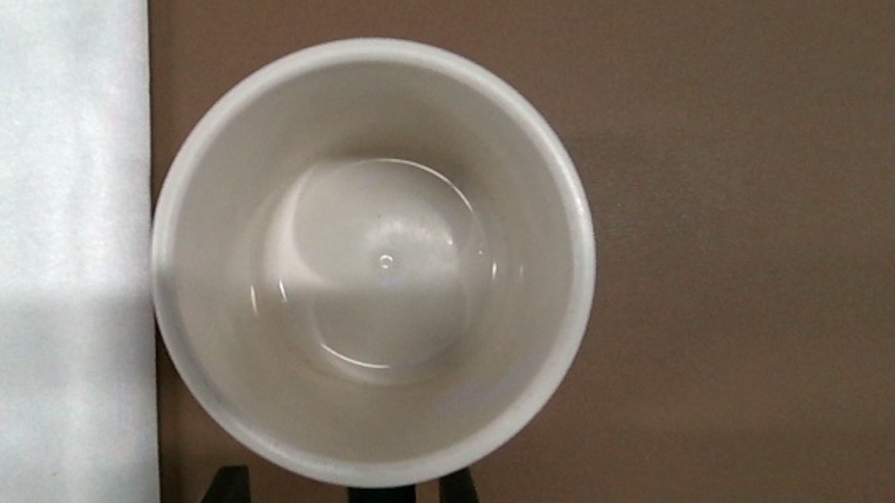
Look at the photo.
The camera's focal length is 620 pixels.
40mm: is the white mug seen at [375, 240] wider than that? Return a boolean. True
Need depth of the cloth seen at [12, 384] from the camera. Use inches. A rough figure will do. 9in.
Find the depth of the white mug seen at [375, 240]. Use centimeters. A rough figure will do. 22cm.
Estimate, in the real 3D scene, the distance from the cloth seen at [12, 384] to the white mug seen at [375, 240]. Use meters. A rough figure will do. 0.14m.
